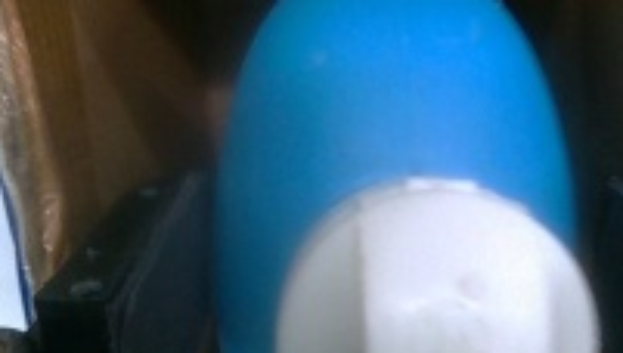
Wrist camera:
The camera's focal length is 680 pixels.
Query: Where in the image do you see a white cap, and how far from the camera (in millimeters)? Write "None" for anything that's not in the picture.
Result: column 444, row 345, 51mm
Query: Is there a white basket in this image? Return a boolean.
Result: false
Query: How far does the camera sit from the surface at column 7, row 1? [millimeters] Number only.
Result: 94
